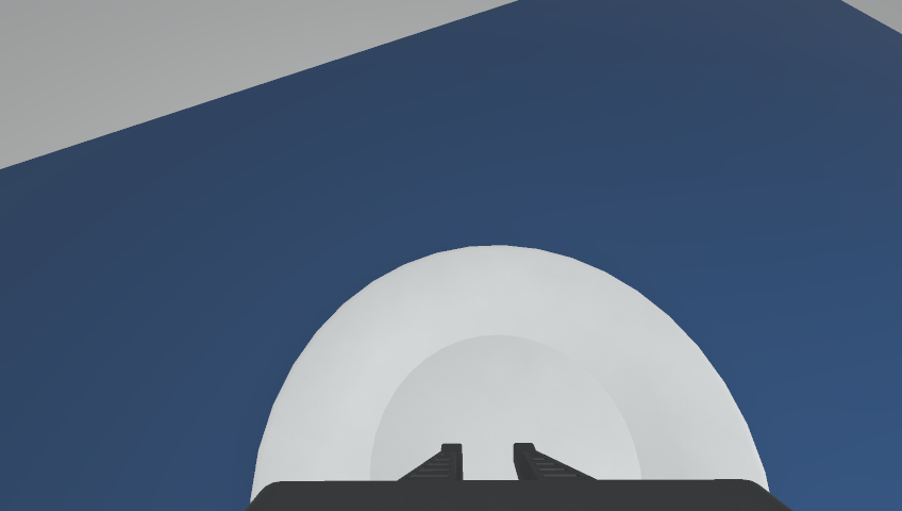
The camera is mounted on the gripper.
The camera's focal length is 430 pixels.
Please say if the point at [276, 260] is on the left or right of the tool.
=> Left
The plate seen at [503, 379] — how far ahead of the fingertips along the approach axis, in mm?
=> 97 millimeters
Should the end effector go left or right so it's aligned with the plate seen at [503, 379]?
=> Right
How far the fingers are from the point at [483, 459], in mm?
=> 85 millimeters
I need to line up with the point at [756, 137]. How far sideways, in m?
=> 0.235 meters to the right
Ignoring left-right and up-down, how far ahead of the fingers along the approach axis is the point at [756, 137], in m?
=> 0.203 meters
